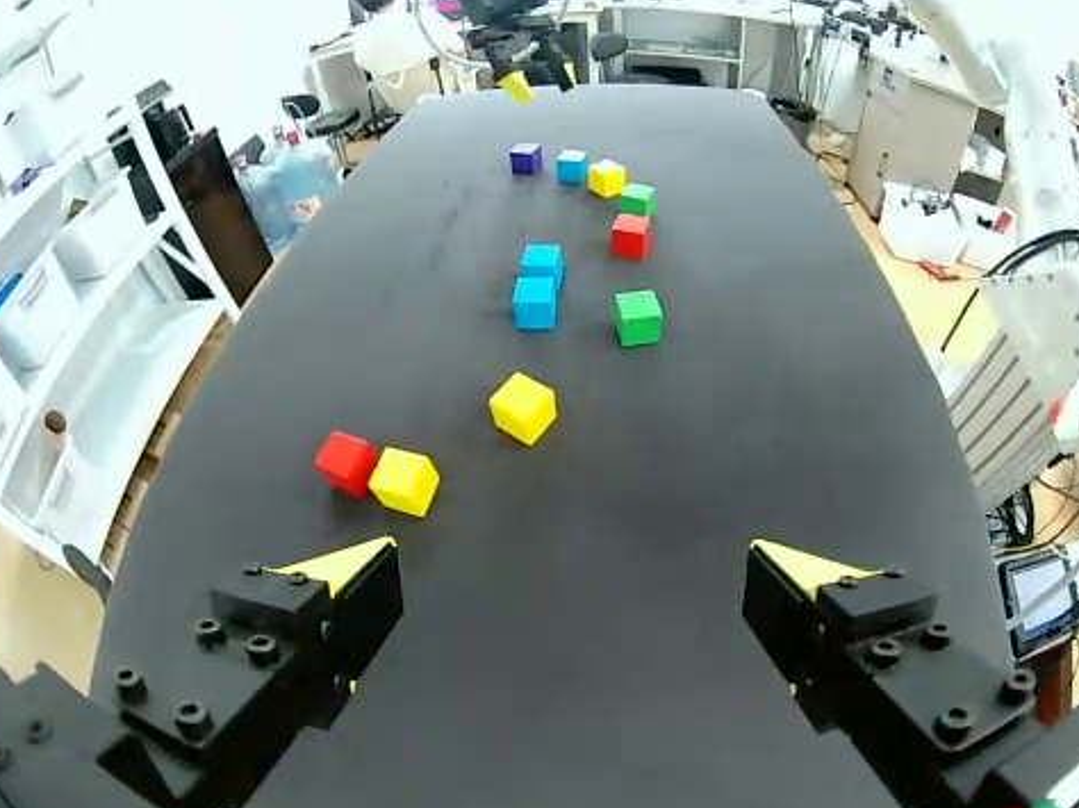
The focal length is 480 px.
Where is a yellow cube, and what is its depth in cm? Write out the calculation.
Position in the image: (526, 408)
Edges: (504, 431), (544, 384)
Apparent size = √((544 − 504)² + (431 − 384)²) = 62 px
Physical size ≈ 4.1 cm
Distance = focal length × physical size / apparent size = 480 × 4.1 / 62 = 31.7 cm
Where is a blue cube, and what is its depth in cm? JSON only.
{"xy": [536, 294], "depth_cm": 37.3}
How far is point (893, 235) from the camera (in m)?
1.641
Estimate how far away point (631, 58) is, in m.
2.416
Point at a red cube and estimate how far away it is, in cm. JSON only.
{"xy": [349, 458], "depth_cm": 28.5}
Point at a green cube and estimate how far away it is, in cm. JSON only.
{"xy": [636, 310], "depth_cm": 35.5}
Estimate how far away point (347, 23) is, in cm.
242.2
